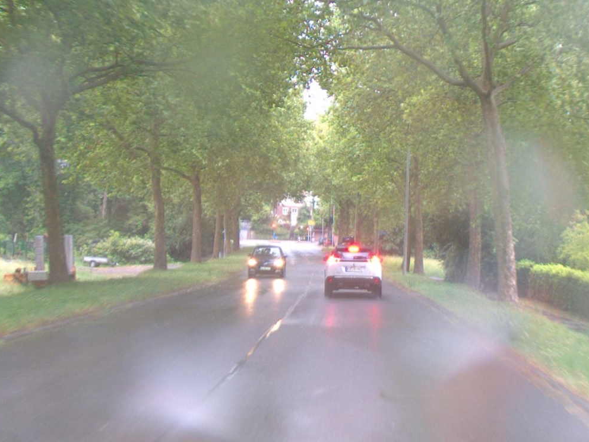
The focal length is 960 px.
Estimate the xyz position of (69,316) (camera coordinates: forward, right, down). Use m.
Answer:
(18.70, -4.25, 1.74)

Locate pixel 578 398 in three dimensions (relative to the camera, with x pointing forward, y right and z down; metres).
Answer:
(9.48, 2.88, 1.72)

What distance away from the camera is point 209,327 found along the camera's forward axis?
56.5 ft

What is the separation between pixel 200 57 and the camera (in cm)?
3186

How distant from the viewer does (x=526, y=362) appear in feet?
41.0

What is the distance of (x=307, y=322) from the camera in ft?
60.5

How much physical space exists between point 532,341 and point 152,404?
6.80 meters

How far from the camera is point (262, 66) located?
30857mm

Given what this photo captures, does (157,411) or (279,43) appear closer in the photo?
(157,411)

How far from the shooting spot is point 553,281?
159 feet

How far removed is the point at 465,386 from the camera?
1048cm

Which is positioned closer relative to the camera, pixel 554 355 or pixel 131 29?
pixel 554 355

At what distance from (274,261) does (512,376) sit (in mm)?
36099

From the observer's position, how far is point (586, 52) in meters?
24.2

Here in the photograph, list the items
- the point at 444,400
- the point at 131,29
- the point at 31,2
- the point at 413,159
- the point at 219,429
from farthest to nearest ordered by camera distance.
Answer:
the point at 413,159, the point at 131,29, the point at 31,2, the point at 444,400, the point at 219,429

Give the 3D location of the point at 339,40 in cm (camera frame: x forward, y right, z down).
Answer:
(2492, 118, -445)

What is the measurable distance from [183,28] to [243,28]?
3977 millimetres

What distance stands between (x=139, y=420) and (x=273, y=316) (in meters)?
11.6

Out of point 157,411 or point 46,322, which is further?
point 46,322

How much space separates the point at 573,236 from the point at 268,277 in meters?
17.0

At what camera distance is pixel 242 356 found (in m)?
12.8

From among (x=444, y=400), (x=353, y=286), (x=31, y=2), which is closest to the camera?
(x=444, y=400)

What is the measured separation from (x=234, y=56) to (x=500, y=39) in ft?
25.8
